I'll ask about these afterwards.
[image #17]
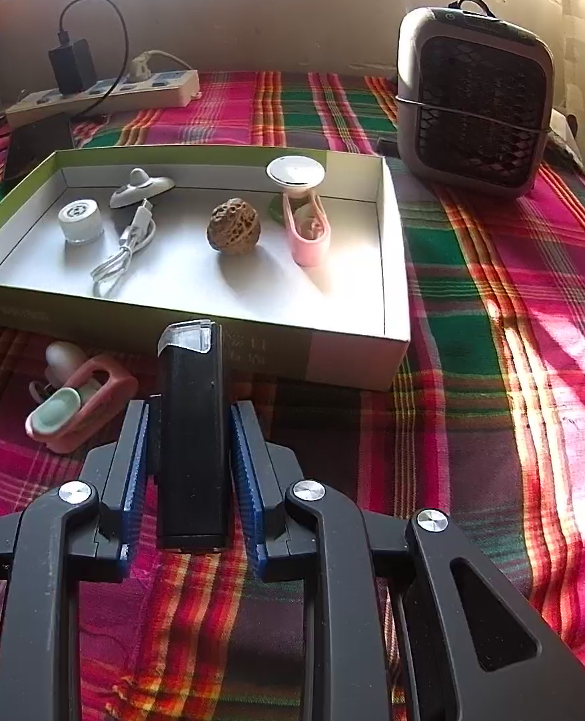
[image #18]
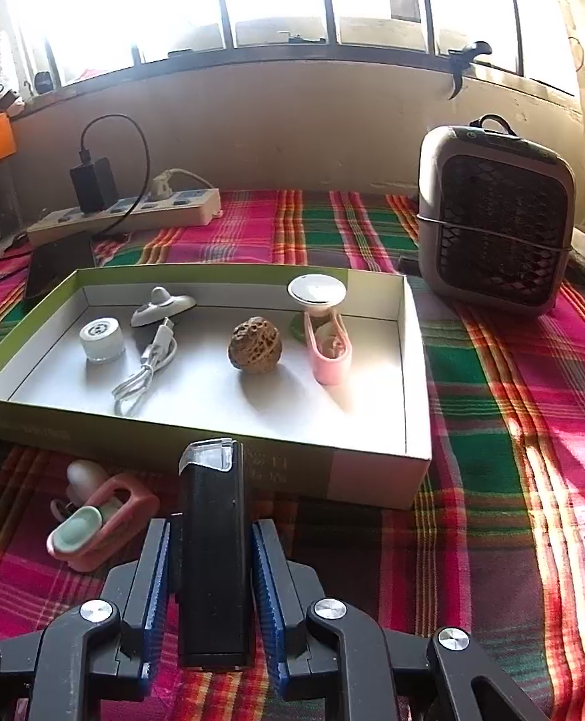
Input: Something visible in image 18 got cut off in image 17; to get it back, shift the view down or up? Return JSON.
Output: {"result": "up"}
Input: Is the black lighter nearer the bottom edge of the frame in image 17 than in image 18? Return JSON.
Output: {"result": "no"}
